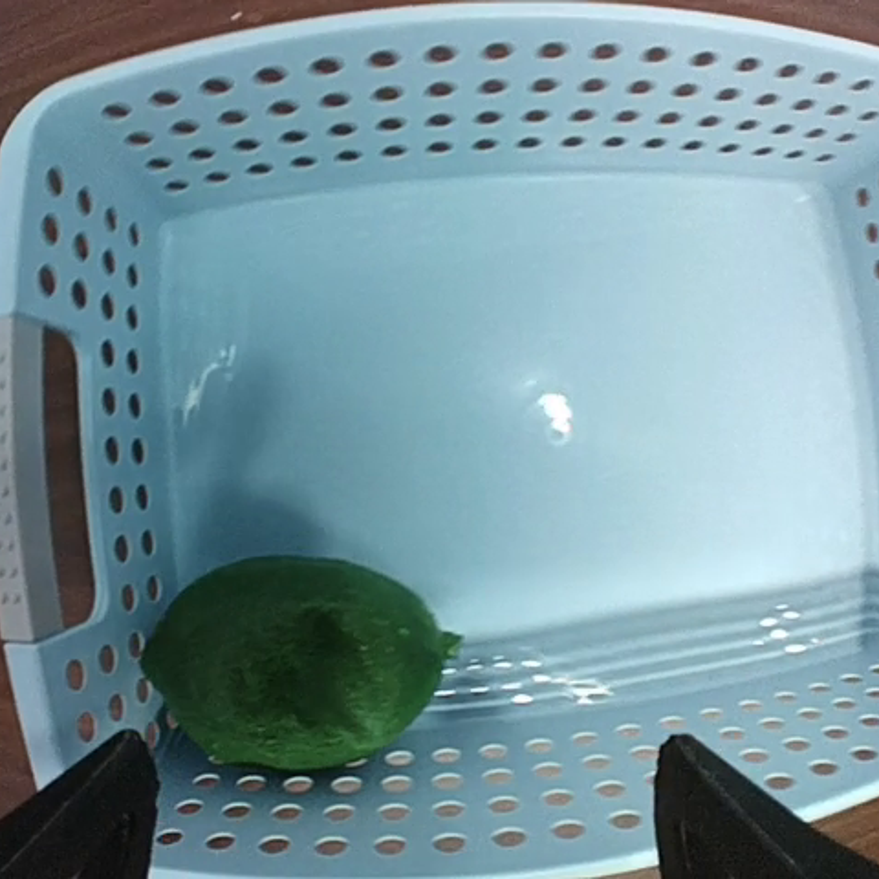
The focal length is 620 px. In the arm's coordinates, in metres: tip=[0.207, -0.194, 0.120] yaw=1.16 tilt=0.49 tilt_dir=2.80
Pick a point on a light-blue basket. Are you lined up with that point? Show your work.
Light-blue basket: at (530, 405)
Going straight down, the gripper lands at: (413, 676)
Error right in the image ≈ 0.038 m
Error up in the image ≈ 0.078 m
Image right, in the arm's axes = (cos(yaw), sin(yaw)) = (cos(1.16), sin(1.16)) = (0.399, 0.917)
Image up, in the arm's axes = (-sin(yaw), cos(yaw)) = (-0.917, 0.399)
Move = error right × image right + error up × image up = 0.038 × (0.399, 0.917) + 0.078 × (-0.917, 0.399) = (-0.056, 0.066) m
New position = tip + move = (0.207, -0.194) + (-0.056, 0.066) = (0.151, -0.128) m
Distance to move = √((-0.056)² + 0.066²) = 0.087 m
Lined up (within 0.02 m)? 0.087 ≥ 0.02, so no
